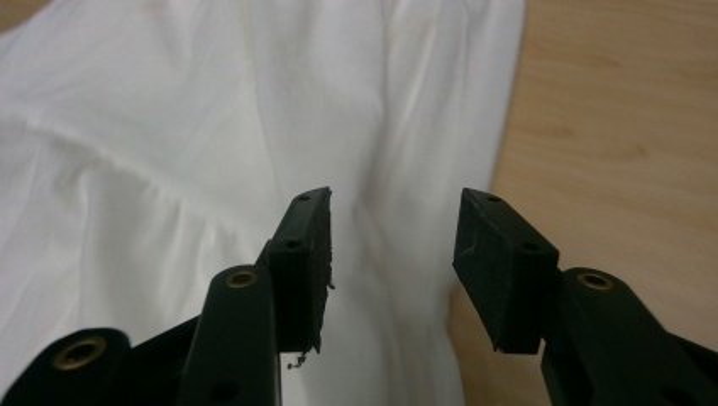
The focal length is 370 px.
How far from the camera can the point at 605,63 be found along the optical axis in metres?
0.206

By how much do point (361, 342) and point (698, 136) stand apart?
18.6 cm

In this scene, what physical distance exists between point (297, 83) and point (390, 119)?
2.67 inches

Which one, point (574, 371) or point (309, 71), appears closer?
point (574, 371)

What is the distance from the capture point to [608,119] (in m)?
0.187

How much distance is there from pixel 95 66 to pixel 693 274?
15.30 inches

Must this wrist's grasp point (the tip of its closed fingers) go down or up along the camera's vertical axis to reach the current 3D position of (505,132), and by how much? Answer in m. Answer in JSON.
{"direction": "up", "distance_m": 0.043}

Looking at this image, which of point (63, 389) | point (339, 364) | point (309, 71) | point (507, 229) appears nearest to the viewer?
point (63, 389)

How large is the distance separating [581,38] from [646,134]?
76 mm

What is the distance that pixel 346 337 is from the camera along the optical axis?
156mm

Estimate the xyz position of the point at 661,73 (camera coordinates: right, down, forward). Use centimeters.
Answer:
(16.3, -7.0, 19.7)

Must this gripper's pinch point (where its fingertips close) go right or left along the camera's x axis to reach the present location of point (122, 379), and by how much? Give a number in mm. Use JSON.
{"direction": "left", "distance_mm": 44}

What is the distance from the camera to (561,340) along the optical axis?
0.068 metres

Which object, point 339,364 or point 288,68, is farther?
point 288,68

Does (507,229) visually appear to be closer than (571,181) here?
Yes

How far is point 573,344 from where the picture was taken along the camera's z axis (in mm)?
65

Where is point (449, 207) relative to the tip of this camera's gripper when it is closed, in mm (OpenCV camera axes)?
(36, -4, 67)

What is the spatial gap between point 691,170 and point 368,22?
0.202 metres

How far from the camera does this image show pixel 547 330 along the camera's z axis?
73 mm

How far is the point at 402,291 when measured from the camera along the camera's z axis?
0.165 metres

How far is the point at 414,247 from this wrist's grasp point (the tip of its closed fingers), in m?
0.066

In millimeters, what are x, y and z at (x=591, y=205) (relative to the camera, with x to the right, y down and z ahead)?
(105, 1, 165)

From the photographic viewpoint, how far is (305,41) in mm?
251

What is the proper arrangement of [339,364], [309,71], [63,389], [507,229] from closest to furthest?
[63,389], [507,229], [339,364], [309,71]

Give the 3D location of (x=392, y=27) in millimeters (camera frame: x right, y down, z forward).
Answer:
(23, -119, 249)

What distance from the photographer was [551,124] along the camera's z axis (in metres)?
0.190
